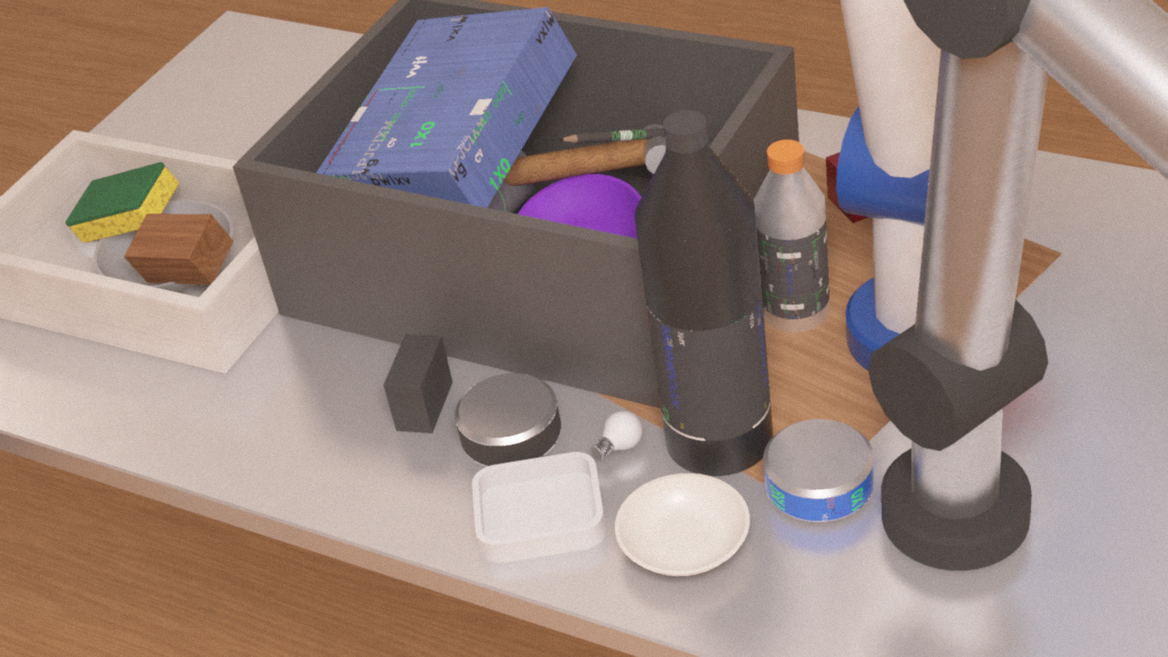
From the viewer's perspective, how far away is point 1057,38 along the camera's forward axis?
0.949 m

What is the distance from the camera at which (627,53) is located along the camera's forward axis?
5.303ft

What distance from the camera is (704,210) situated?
1.242 meters

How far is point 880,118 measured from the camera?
1.284m

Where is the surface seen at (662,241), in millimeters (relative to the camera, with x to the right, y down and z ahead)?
(56, -62, 1255)

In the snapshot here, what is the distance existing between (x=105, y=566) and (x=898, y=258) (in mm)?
1511

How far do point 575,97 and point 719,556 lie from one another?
54.0 centimetres

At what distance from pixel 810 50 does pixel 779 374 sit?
6.272ft

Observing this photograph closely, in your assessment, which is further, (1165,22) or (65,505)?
(65,505)

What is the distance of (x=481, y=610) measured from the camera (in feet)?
7.746

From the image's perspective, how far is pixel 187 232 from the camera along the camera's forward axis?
159.2 cm

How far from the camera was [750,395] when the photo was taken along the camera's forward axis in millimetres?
1355

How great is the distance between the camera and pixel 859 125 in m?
1.352

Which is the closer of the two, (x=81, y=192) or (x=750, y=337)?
(x=750, y=337)

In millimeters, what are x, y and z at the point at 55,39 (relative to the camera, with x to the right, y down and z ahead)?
(-1111, -607, 3689)

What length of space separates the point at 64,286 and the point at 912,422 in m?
0.798

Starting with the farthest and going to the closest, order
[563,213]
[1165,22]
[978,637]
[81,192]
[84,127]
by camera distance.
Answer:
[84,127]
[81,192]
[563,213]
[978,637]
[1165,22]
